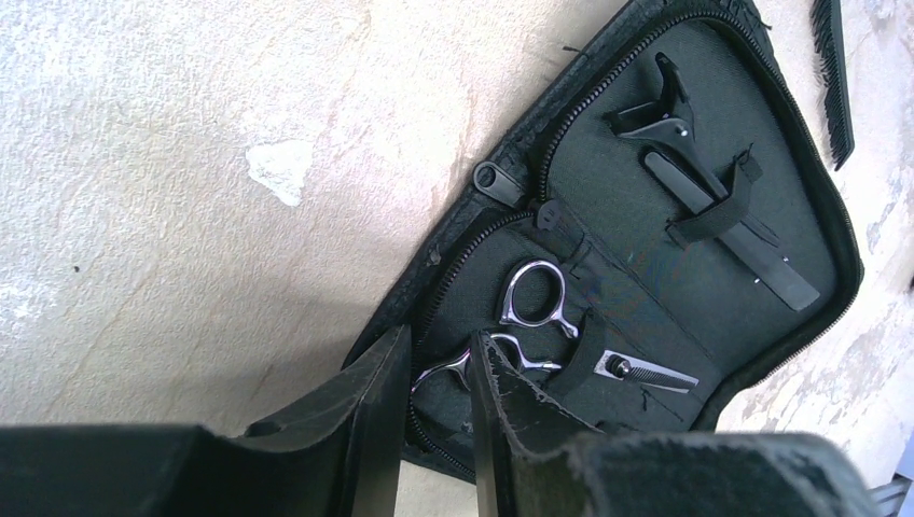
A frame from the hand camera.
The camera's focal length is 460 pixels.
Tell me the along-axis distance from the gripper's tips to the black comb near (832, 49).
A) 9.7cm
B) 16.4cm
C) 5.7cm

B

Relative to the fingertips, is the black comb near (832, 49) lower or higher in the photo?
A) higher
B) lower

A

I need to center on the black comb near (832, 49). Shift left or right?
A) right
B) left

A

